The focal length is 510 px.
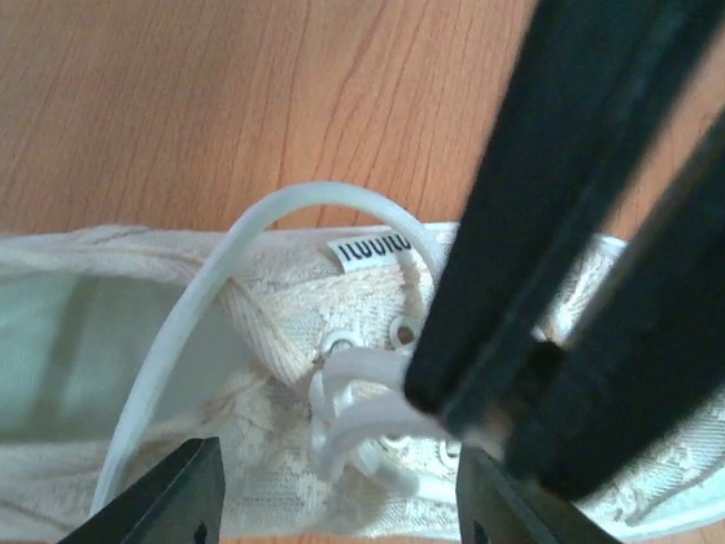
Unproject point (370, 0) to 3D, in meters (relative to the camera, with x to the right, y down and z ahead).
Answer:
(0.003, -0.118, 0.223)

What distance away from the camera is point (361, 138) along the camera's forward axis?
201mm

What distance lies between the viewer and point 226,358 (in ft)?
0.338

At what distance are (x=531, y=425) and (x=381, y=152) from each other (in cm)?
17.6

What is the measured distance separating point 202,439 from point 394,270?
0.054 metres

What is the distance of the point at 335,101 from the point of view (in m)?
0.204

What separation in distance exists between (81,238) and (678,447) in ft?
0.520

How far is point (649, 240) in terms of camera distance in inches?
1.19

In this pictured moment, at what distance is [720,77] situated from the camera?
0.832ft

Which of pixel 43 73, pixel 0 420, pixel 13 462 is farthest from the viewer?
pixel 43 73

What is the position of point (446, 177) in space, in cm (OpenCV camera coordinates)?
(3.3, -3.7, 20.4)

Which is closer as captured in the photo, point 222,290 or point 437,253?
point 222,290

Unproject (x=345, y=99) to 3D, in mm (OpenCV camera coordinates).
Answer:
(-7, -69, 205)

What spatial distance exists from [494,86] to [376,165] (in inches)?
2.70

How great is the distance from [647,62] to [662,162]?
0.773ft

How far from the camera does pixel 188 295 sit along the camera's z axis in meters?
0.093

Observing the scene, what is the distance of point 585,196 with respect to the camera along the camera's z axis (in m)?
0.031

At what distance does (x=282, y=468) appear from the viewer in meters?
0.105

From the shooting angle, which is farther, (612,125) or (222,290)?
(222,290)

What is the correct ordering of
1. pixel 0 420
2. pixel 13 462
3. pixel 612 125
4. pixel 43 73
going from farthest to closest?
1. pixel 43 73
2. pixel 0 420
3. pixel 13 462
4. pixel 612 125

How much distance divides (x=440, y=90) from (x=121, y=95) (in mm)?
126

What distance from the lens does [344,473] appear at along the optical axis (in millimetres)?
110

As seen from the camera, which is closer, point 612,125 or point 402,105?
point 612,125
